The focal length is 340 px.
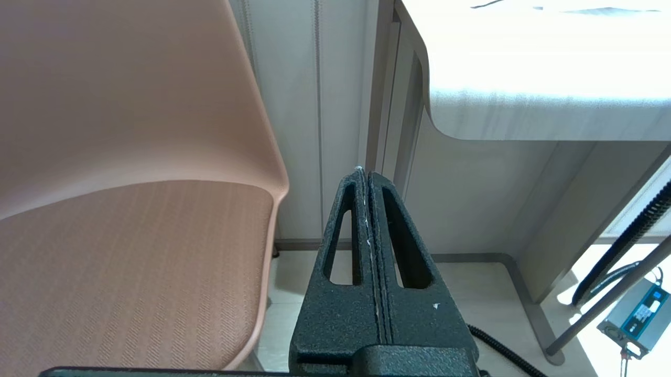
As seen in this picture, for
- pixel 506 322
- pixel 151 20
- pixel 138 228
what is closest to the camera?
pixel 151 20

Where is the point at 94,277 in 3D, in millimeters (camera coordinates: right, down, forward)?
(-404, 137, 557)

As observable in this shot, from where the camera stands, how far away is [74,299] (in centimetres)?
52.9

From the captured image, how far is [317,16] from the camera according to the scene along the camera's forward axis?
66.8 cm

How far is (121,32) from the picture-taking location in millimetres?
535

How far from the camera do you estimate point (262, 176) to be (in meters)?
0.750

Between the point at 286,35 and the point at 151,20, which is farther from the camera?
the point at 286,35

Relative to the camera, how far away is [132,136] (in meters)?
0.674

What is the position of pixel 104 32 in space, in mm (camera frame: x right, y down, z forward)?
(-369, -256, 531)

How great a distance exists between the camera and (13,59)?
1.678 ft

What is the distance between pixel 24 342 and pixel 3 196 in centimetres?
31.2

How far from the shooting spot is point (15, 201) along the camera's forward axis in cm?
64.4

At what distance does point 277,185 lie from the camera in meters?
0.751

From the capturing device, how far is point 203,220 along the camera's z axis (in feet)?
2.125

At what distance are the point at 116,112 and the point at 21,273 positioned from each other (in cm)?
31.4

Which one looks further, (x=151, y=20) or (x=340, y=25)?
(x=340, y=25)

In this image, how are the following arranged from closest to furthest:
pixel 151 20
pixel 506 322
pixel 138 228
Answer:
pixel 151 20, pixel 138 228, pixel 506 322

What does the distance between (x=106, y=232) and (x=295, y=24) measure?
1.772ft

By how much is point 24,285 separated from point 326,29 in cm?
69.4

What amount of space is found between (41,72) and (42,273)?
0.331 meters

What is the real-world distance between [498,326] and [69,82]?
1.174 meters

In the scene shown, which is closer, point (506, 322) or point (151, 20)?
point (151, 20)

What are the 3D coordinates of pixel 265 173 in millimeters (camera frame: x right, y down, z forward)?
(-159, -46, 748)
